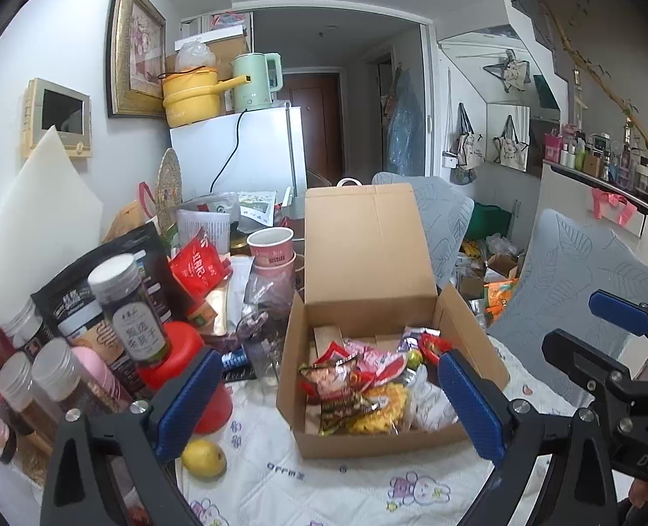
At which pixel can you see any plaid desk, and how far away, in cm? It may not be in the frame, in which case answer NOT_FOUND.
NOT_FOUND
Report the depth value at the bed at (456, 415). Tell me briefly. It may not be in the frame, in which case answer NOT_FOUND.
NOT_FOUND
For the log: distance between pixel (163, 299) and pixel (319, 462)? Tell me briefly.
A string stretched from pixel (163, 299) to pixel (319, 462) would measure 32 cm.
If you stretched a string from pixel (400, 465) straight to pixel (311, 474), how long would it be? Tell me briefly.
Going straight from pixel (400, 465) to pixel (311, 474) covers 11 cm.
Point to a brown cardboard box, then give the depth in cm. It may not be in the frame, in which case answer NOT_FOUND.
(372, 300), 44 cm
